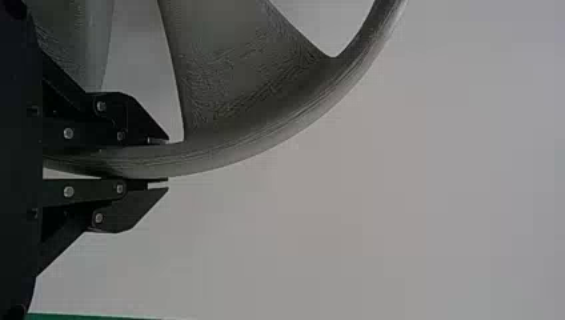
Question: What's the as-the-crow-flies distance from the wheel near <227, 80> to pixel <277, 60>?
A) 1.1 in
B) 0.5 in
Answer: A

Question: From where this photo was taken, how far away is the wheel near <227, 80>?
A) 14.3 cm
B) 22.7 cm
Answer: A

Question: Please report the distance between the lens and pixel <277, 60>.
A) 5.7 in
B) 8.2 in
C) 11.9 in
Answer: A

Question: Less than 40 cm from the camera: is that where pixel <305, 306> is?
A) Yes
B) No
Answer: A

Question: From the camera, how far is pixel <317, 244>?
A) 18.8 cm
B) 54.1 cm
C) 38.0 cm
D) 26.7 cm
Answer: D

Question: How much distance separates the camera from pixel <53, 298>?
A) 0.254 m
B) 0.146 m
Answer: A

